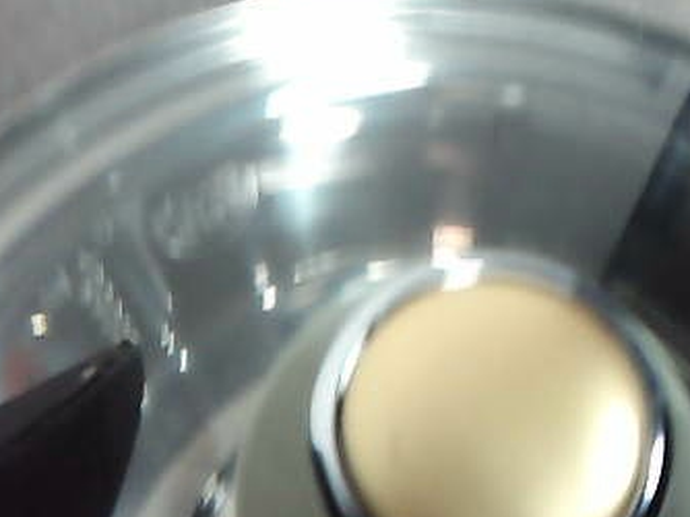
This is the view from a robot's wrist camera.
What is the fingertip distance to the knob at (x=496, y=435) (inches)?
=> about 0.6 in
